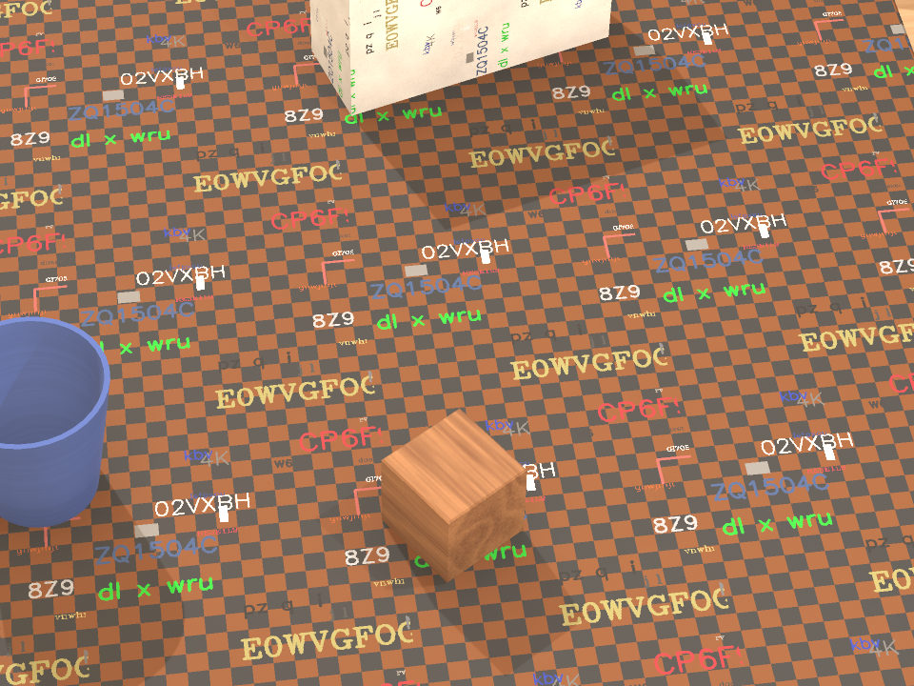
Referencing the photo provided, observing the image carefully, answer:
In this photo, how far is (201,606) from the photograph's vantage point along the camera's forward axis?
4.282ft

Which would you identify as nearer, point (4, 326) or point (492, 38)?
point (4, 326)

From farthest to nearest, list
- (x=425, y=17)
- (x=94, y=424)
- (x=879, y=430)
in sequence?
(x=425, y=17) → (x=879, y=430) → (x=94, y=424)

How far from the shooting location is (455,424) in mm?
1317

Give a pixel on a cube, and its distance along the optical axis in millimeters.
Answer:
(453, 494), 1288 millimeters

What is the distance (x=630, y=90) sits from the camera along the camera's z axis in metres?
1.554

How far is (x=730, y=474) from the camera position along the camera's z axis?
1366 millimetres

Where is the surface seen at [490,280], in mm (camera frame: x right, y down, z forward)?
(19, -35, 1452)

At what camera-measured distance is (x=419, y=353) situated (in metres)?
1.417

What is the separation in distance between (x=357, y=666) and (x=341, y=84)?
1.328ft

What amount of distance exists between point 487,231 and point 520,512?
0.710ft

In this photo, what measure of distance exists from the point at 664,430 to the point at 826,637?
15.3cm

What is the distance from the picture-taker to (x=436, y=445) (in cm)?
130.8

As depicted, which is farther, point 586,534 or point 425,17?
point 425,17

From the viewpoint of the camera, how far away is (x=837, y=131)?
5.036ft

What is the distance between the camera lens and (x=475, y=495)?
128.8 centimetres

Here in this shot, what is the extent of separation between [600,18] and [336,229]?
0.226 meters

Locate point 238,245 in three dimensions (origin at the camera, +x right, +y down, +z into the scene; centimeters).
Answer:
(-12.5, -5.6, 146.6)
